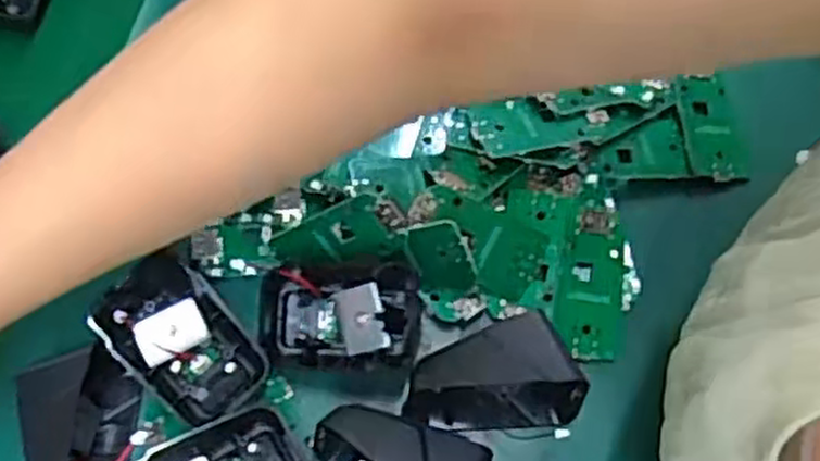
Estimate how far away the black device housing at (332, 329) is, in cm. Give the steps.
Endpoints: (258, 329), (422, 329)
Physical span ≈ 7.0 cm
Span in the image = 422 - 258 = 164 px
Focal length ≈ 840 px
Depth = focal length · physical span / span in the image = 840 · 7.0 / 164 = 35.9 cm
